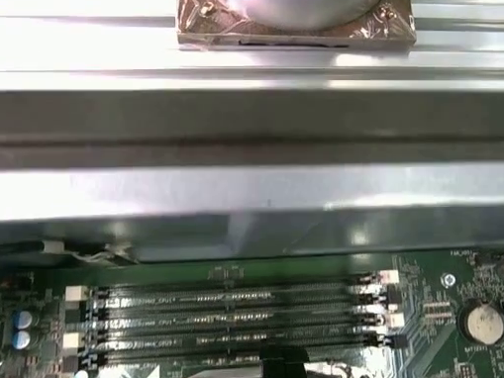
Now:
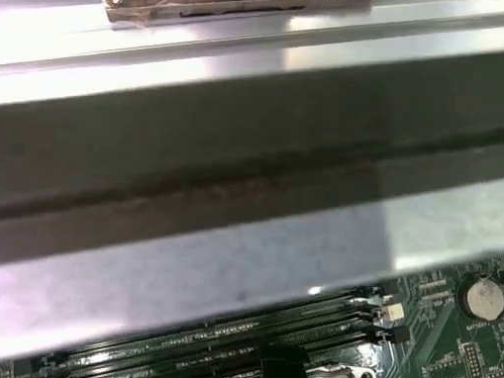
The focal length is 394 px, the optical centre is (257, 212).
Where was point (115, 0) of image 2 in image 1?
[186, 26]
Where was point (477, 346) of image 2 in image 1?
[473, 368]
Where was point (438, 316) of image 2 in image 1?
[438, 334]
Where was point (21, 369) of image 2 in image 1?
[71, 318]
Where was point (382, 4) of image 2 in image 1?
[419, 50]
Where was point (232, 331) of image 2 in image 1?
[249, 318]
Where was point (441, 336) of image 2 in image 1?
[439, 353]
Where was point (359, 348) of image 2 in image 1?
[361, 351]
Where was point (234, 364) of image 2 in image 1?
[247, 346]
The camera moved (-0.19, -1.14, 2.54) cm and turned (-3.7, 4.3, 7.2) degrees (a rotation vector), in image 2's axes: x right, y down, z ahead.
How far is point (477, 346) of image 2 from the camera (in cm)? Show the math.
Same point in image 1: (473, 368)
Lens distortion: small
Without the rotation = (473, 368) rotated by (3.7, -4.3, -7.2) degrees = (447, 309)
Disparity in y = 309 - 346 = -37 px
Pixels from centre = 309 - 212 = 97 px
Depth = (focal length * move down - pixels from centre * move ahead) / disparity = (394 * (-1.14) - 97 * 2.54) / (-37) = (-449.16 - 246.38) / (-37) = -695.54 / (-37) = 18.8 cm
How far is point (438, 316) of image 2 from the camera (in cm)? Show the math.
Same point in image 1: (438, 334)
Lens distortion: small
Without the rotation = (438, 334) rotated by (3.7, -4.3, -7.2) degrees = (412, 283)
Disparity in y = 283 - 316 = -33 px
Pixels from centre = 283 - 212 = 71 px
Depth = (focal length * move down - pixels from centre * move ahead) / disparity = (394 * (-1.14) - 71 * 2.54) / (-33) = (-449.16 - 180.34) / (-33) = -629.5 / (-33) = 19.1 cm
